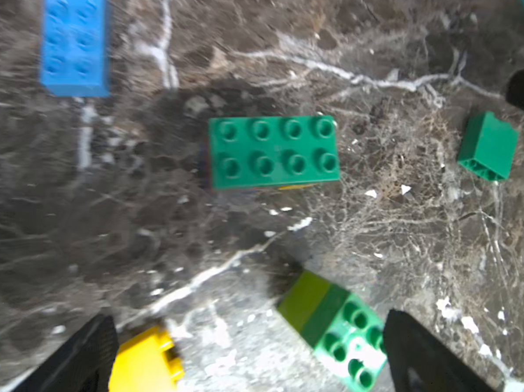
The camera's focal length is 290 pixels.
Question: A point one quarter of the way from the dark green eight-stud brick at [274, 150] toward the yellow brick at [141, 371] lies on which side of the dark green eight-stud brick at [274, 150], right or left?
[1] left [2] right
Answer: [1] left

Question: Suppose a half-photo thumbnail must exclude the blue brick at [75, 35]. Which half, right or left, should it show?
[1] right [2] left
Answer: [1] right

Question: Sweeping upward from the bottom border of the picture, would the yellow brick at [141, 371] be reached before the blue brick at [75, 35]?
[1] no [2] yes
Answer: [2] yes

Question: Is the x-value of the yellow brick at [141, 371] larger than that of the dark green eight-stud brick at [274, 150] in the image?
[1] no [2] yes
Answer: [1] no

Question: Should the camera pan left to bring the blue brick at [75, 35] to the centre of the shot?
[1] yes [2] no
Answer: [1] yes

